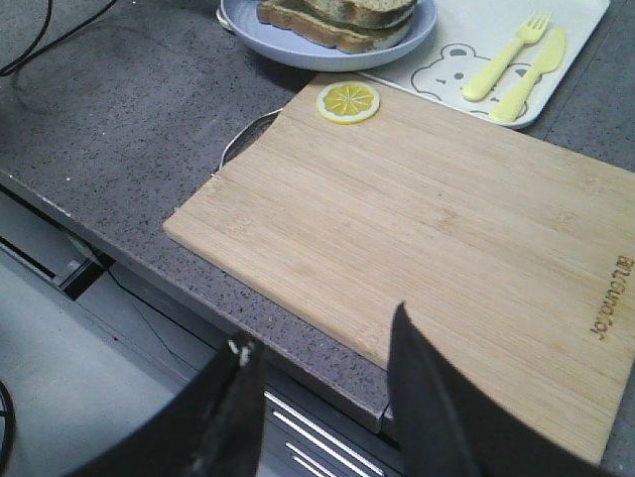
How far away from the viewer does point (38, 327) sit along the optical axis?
1310mm

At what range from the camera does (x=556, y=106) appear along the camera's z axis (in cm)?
46.6

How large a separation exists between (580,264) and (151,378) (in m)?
1.089

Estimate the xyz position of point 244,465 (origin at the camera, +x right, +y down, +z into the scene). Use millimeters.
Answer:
(-13, 41, 92)

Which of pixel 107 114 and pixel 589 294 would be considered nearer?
pixel 589 294

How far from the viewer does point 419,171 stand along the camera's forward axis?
408mm

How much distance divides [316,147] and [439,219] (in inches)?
4.93

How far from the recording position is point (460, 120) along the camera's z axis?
439mm

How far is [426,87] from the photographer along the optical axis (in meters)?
0.489

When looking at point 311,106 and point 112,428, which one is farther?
point 112,428

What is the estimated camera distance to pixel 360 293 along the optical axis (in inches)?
13.65

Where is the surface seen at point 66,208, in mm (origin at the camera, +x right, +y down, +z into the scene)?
(-217, -26, 429)

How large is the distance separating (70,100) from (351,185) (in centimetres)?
32.1

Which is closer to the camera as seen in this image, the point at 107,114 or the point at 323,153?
the point at 323,153

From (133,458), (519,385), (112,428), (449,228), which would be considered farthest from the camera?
(112,428)

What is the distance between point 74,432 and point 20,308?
404mm

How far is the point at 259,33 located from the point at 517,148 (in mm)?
285

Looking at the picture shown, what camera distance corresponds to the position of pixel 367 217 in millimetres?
385

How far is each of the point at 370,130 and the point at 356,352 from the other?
7.93 inches

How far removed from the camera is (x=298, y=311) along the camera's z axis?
346 mm

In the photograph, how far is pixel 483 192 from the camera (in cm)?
39.2

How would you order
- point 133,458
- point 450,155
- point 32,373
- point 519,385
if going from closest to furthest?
point 133,458 < point 519,385 < point 450,155 < point 32,373

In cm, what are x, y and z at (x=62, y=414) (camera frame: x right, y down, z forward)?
(-59.5, 41.2, 117.5)
